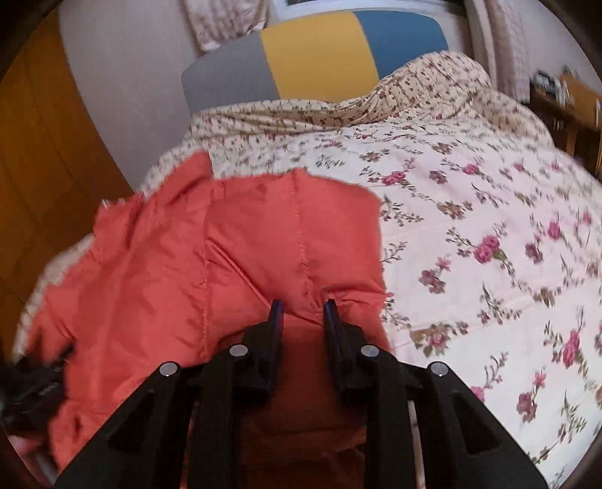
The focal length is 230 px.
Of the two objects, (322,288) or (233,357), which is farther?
(322,288)

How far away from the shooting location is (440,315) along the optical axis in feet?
0.374

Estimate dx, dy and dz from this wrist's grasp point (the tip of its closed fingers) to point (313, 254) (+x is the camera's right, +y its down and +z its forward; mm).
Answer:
(7, -35, 5)

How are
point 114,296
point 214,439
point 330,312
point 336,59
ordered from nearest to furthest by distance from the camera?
point 214,439
point 330,312
point 114,296
point 336,59

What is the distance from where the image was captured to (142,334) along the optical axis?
0.356 ft

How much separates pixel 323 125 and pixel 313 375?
793 mm

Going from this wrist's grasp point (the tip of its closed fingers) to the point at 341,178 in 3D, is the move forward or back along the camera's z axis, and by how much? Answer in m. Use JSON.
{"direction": "forward", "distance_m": 0.104}

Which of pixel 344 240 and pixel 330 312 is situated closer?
pixel 330 312

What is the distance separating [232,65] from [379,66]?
1.811 ft

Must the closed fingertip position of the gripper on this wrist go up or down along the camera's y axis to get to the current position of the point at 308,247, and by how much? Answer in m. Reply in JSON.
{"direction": "up", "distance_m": 0.039}

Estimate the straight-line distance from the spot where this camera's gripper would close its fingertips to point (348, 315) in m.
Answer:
0.027

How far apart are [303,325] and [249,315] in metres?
0.030

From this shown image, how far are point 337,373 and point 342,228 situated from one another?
91 millimetres

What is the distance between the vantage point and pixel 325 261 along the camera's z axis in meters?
0.132

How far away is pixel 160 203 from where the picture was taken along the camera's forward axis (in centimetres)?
22.2

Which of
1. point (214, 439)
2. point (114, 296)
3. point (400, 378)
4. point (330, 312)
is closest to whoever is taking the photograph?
point (214, 439)

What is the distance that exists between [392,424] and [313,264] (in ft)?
0.323

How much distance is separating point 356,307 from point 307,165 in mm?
202

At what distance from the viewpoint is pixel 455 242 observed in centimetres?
14.3

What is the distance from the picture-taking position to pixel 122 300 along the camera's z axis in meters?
0.123

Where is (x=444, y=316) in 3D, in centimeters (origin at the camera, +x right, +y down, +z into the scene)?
(8.5, 3.8, 11.3)

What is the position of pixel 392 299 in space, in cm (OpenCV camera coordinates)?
(5.7, 3.0, 13.2)

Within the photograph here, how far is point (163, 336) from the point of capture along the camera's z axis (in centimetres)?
10.9

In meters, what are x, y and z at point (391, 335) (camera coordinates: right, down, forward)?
(0.051, 0.047, 0.118)

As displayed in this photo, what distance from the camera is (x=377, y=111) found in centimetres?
65.4

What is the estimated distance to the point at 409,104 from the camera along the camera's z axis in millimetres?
656

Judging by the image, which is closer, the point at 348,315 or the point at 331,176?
the point at 348,315
